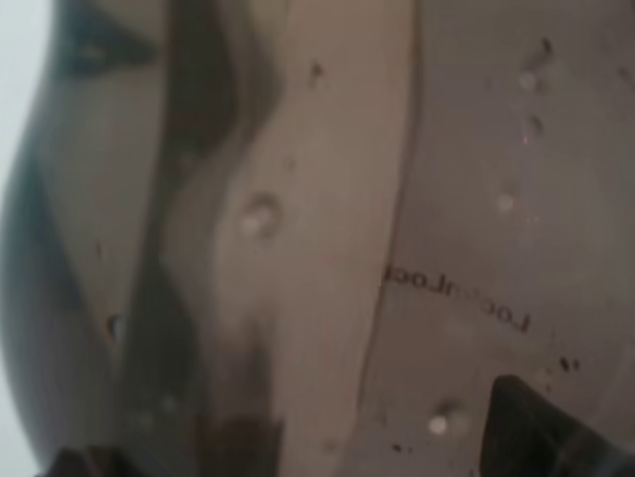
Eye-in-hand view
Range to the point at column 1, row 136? Approximately 18.5 centimeters.
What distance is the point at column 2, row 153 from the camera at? Depth: 19.0 centimeters.
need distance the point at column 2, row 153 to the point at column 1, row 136 I get 0.7 centimeters.
